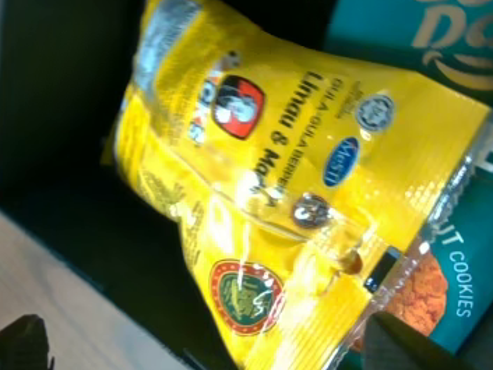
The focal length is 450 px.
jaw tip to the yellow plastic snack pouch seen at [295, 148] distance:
6.1 cm.
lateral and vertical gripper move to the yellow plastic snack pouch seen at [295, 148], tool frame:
Right 2.7 cm, then up 2.7 cm.
